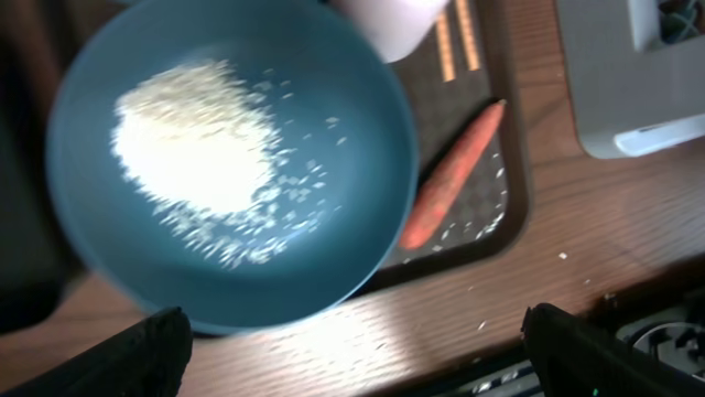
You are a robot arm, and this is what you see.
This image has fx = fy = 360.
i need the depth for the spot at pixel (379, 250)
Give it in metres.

about 0.230 metres

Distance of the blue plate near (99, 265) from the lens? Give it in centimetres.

about 19.6 centimetres

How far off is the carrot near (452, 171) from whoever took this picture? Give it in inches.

about 10.1 inches

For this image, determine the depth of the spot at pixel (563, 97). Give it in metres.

about 0.295 metres

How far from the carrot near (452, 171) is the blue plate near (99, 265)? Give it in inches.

about 8.9 inches

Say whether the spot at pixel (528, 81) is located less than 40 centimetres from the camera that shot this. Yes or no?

yes

